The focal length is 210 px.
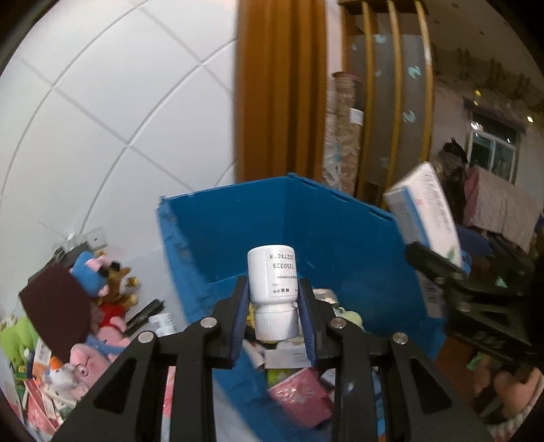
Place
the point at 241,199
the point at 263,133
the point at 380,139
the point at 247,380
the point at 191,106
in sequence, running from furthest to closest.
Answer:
the point at 380,139 → the point at 263,133 → the point at 191,106 → the point at 241,199 → the point at 247,380

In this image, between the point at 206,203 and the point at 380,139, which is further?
the point at 380,139

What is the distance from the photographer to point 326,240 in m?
0.550

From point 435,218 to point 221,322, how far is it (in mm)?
159

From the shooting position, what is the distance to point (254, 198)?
0.608 meters

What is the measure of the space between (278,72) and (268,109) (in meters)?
0.169

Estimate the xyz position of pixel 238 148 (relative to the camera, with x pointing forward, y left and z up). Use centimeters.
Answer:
(82.0, 13.7, 33.9)

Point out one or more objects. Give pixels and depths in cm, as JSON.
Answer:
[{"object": "white medicine box", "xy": [425, 211], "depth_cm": 11.8}, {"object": "white pill bottle", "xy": [271, 282], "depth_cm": 10.4}, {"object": "blue bin", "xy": [340, 231], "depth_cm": 50.7}]

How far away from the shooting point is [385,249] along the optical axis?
403 mm

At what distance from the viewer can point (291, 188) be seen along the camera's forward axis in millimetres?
638

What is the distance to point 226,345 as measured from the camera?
0.228ft

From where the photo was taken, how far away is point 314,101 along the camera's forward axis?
34.38 inches

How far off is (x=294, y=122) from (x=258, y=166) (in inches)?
10.50

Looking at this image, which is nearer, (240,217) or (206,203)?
(206,203)

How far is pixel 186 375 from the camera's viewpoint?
1.95 inches

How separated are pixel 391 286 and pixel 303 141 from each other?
0.755m

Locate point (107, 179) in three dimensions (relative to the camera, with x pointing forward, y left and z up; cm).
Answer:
(55.7, 57.6, 17.6)

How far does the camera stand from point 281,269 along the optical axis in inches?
4.22
